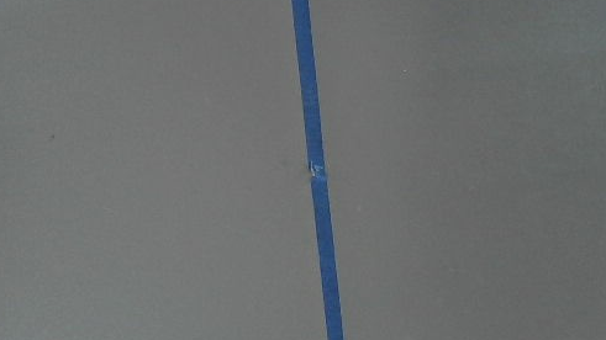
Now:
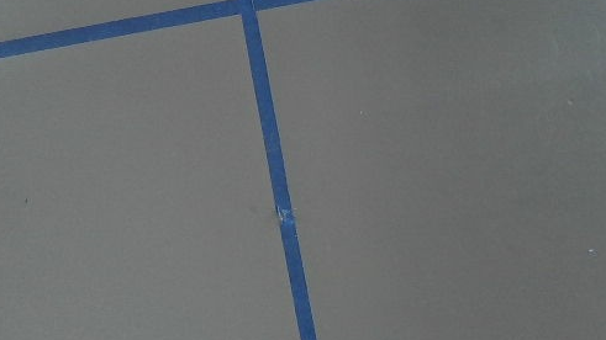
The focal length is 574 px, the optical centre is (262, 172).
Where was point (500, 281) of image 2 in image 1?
[531, 254]
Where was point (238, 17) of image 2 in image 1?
out of view
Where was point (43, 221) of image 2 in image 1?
[69, 159]
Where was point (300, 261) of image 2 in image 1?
[329, 219]
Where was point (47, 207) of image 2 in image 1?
[74, 146]
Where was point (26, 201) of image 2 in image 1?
[52, 138]
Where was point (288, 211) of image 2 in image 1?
[321, 167]
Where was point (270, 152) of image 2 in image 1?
[307, 105]
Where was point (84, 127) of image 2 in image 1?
[116, 66]
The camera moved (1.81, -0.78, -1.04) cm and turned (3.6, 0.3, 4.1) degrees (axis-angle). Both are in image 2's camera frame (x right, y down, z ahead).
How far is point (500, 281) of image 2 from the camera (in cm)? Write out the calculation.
Match in image 1: (531, 254)
Lens distortion: small
With the camera's turn undone = (531, 254) rotated by (-3.6, -0.3, -4.1) degrees = (537, 271)
Parallax in x = 537 - 500 = 37 px
Pixels from centre = 537 - 262 = 275 px
Depth = (focal length × move right - pixels from centre × move ahead) / parallax = (574 × 1.81 - 275 × (-1.04)) / 37 = (1038.94 - (-286)) / 37 = 1324.94 / 37 = 35.8 cm
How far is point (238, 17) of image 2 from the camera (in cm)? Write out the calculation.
Match in image 1: out of view, so can't triangulate
Depth by eye ≈ 36.6 cm
